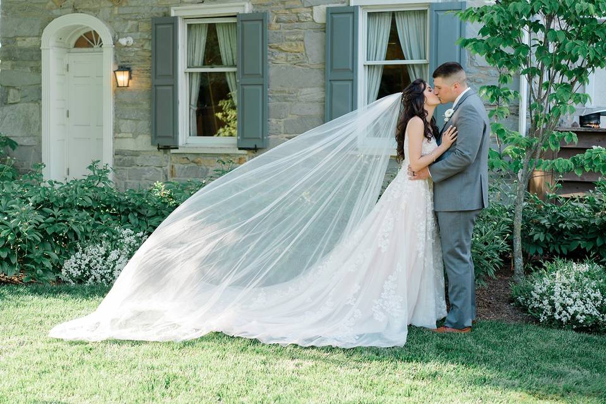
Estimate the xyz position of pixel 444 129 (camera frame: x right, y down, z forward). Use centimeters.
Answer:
(97, -50, 475)

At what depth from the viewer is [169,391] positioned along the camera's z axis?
3.47m

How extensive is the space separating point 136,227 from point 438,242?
9.83 ft

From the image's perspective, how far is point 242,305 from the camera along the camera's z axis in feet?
14.9

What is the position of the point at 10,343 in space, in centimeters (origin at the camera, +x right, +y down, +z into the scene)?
(-180, 87, 426)

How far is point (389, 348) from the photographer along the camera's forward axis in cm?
421

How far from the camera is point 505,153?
5.61 metres

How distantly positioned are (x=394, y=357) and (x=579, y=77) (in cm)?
286

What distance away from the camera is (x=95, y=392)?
344 cm

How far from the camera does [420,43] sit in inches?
325

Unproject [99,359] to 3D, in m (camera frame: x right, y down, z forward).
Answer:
(-1.14, 0.88, 3.90)

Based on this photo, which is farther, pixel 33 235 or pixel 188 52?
pixel 188 52

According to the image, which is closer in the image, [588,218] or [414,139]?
[414,139]

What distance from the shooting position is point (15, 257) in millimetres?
5941

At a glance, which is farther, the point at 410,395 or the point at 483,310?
the point at 483,310

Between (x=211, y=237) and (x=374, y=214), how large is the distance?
1.12 metres

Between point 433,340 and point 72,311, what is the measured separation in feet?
8.47

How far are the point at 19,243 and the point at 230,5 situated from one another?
165 inches

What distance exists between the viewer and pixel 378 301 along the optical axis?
4.52 m

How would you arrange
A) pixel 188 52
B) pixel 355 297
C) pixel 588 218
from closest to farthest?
1. pixel 355 297
2. pixel 588 218
3. pixel 188 52

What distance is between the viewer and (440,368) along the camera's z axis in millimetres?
3883

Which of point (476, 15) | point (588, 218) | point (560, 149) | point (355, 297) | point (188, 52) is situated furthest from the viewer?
point (188, 52)

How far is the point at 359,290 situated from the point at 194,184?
299 cm
